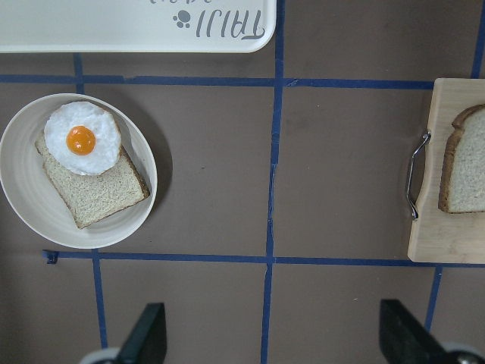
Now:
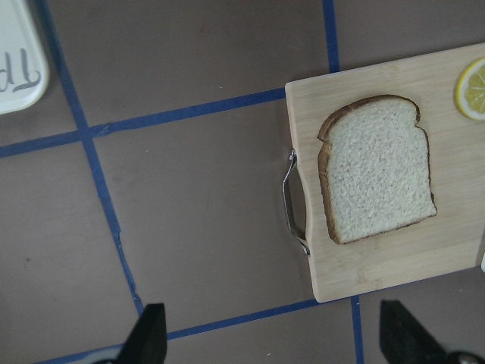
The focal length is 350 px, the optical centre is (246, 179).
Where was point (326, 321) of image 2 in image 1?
[410, 282]
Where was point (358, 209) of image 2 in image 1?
[469, 188]
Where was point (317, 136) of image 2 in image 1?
[452, 123]
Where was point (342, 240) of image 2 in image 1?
[450, 210]
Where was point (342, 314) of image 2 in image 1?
[425, 279]
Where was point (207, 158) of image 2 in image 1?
[360, 122]
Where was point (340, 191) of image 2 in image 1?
[460, 169]
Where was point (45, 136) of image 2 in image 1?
[251, 77]
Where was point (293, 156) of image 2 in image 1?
[428, 135]
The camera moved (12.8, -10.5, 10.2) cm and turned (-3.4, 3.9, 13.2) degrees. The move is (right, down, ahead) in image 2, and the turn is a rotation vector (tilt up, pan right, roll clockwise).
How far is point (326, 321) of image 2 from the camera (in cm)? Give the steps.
Match in image 1: (410, 282)
Lens distortion: small
With the camera's turn undone = (410, 282) rotated by (3.4, -3.9, -13.2) degrees = (396, 222)
Parallax in y = 222 - 321 = -99 px
Pixels from centre = 222 - 179 = 43 px
Depth = (focal length * move down - pixels from centre * move ahead) / parallax = (350 * (-10.5) - 43 * 10.2) / (-99) = (-3675 - 438.6) / (-99) = -4113.6 / (-99) = 41.6 cm
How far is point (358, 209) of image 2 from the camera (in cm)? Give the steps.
Match in image 1: (469, 188)
Lens distortion: small
With the camera's turn undone = (469, 188) rotated by (3.4, -3.9, -13.2) degrees = (432, 121)
Parallax in y = 121 - 209 = -88 px
Pixels from centre = 121 - 179 = -58 px
Depth = (focal length * move down - pixels from centre * move ahead) / parallax = (350 * (-10.5) - (-58) * 10.2) / (-88) = (-3675 - (-591.6)) / (-88) = -3083.4 / (-88) = 35.0 cm
